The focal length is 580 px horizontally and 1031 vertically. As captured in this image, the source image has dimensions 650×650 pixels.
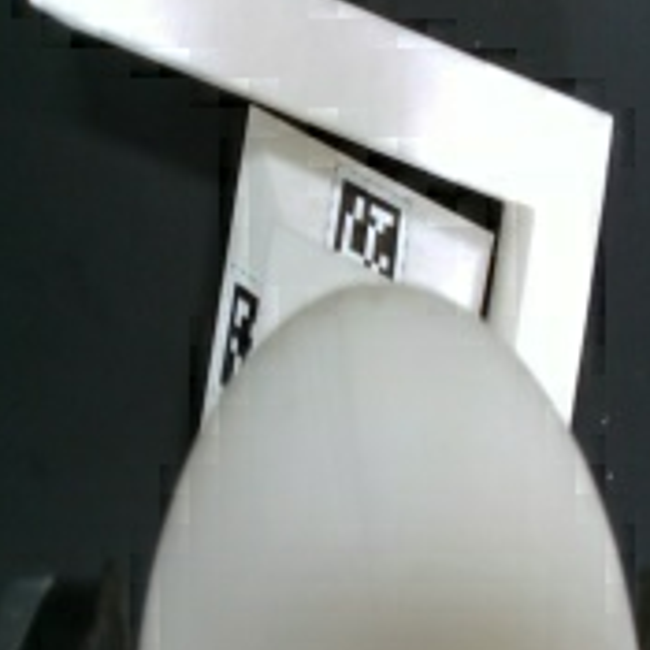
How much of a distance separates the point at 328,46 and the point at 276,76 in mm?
16

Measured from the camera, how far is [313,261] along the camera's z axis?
0.140m

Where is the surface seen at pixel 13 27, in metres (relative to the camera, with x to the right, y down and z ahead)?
(-0.102, -0.055, 0.195)

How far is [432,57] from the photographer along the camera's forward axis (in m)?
0.167

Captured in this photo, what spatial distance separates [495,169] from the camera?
17.2 centimetres

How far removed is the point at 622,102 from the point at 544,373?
0.216 feet

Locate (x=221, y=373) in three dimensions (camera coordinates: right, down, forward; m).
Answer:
(-0.034, 0.009, 0.195)

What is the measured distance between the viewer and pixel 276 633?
0.060 meters

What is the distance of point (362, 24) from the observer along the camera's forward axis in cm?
16.5

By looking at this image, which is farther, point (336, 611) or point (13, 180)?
point (13, 180)

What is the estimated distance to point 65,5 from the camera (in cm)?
16.5

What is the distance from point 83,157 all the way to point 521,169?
0.141 m

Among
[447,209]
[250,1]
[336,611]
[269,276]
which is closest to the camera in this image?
[336,611]

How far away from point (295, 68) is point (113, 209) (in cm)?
7.4

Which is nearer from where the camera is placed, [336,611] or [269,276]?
[336,611]

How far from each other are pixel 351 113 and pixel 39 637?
0.116 meters

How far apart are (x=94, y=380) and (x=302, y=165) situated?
0.084 metres

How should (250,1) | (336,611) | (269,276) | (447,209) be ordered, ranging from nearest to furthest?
(336,611) < (269,276) < (250,1) < (447,209)

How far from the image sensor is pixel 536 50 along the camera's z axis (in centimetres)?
19.7

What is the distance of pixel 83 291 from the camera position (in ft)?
0.662

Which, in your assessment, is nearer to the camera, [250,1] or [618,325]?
[250,1]

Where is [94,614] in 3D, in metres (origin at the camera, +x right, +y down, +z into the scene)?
(-0.030, 0.021, 0.078)

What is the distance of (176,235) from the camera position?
0.658 ft
